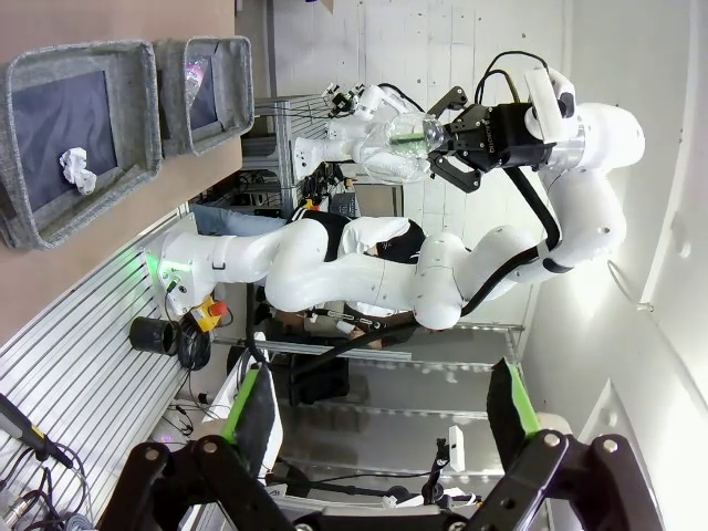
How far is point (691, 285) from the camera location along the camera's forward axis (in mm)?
1476

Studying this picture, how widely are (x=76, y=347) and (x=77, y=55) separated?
0.525 metres

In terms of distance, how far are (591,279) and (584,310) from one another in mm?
260

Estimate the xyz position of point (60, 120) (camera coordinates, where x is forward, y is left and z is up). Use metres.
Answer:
(0.403, 0.399, 0.203)

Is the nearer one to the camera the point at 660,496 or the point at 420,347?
the point at 660,496

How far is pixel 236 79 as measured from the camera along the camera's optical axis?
830 mm

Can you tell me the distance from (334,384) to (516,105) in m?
2.833

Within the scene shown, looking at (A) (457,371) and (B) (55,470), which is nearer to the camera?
(B) (55,470)

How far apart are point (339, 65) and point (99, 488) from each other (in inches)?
131.81

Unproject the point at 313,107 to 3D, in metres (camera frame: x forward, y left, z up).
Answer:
(2.058, 0.241, 0.893)

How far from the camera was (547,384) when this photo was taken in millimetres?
3453

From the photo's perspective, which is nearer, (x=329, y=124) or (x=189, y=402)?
(x=189, y=402)

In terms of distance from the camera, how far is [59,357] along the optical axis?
0.576 m

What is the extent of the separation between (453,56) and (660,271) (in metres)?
2.315

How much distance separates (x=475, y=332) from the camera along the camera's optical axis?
441.1cm

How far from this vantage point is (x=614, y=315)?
2308 millimetres

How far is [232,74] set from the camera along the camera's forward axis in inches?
32.43

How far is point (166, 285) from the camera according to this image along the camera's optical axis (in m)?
0.903

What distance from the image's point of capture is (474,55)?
9.585 feet

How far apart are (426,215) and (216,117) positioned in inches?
120.02

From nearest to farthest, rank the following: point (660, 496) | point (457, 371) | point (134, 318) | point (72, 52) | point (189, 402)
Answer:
point (72, 52) < point (134, 318) < point (189, 402) < point (660, 496) < point (457, 371)

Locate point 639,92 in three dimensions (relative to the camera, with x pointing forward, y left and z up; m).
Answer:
(1.860, -1.743, 1.109)

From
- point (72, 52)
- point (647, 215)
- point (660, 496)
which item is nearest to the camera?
point (72, 52)
